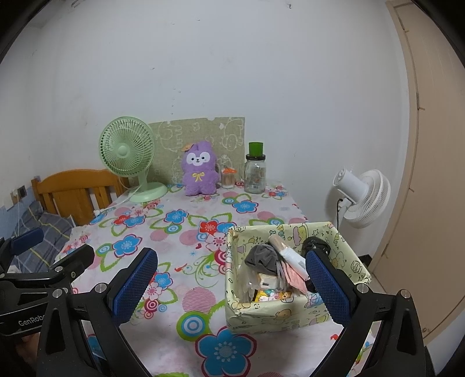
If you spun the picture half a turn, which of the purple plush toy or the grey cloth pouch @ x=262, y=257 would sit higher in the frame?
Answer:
the grey cloth pouch
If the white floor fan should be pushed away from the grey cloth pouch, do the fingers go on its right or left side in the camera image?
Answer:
left
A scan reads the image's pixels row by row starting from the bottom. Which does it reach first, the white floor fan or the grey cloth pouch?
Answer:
the grey cloth pouch
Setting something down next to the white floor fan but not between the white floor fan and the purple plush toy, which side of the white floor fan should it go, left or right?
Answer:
right
